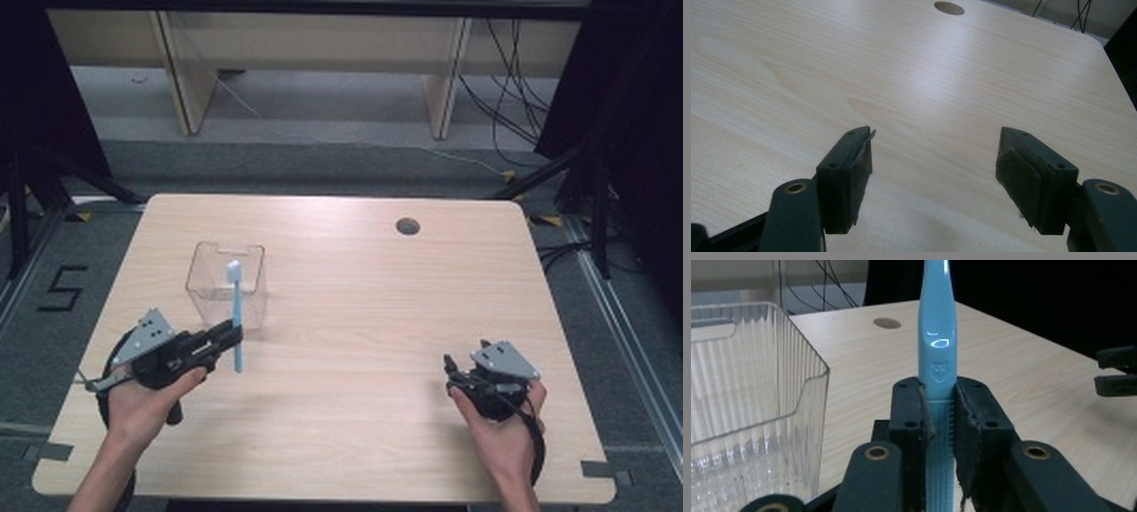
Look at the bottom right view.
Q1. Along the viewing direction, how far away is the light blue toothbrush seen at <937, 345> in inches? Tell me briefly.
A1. 3.7 inches, roughly.

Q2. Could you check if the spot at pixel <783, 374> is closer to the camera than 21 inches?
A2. yes

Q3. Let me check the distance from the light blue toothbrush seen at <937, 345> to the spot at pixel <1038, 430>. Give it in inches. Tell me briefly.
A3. 11.2 inches or so.

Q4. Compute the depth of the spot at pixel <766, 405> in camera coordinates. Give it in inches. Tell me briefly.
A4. The spot at pixel <766, 405> sits about 9.6 inches away.

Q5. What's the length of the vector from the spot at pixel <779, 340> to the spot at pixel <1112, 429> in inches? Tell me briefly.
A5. Just about 14.7 inches.

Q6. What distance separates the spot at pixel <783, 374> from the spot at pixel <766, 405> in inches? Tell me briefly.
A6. They're about 1.4 inches apart.

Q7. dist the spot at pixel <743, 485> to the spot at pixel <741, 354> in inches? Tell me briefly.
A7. About 3.7 inches, straight-line.

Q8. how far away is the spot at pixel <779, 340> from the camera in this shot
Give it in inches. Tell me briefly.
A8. Approximately 8.6 inches.

